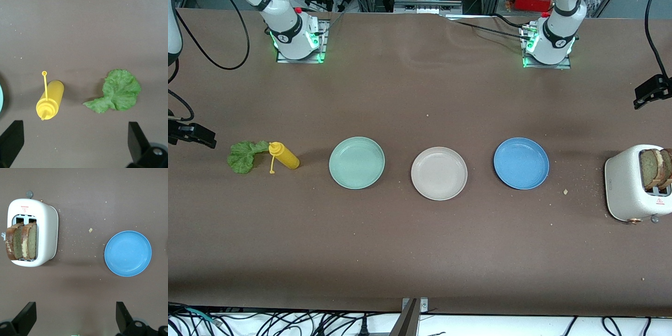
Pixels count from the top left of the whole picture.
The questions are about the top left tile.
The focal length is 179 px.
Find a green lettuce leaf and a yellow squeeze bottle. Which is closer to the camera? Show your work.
Green lettuce leaf: at (118, 93), depth ≈ 51.4 cm
Yellow squeeze bottle: at (50, 99), depth ≈ 38.0 cm
Depths: 38.0 < 51.4
Closer to the camera: yellow squeeze bottle
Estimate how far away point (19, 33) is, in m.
0.486
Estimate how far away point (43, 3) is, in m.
0.475
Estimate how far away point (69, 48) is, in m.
0.498
